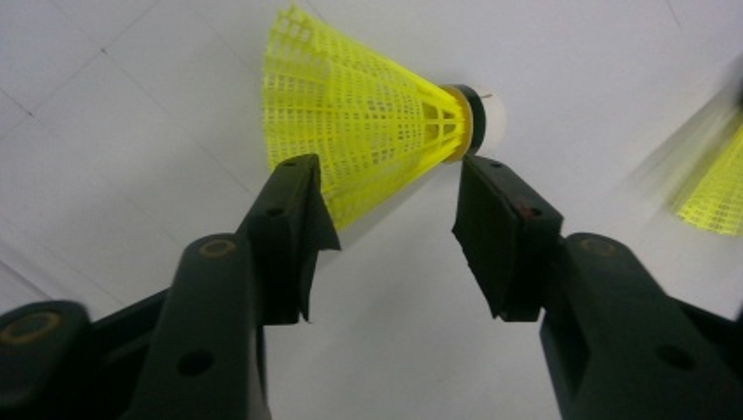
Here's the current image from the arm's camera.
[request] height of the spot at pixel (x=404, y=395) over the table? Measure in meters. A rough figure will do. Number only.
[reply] 0.00
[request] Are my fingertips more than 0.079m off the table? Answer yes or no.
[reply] No
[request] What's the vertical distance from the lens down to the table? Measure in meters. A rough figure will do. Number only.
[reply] 0.14
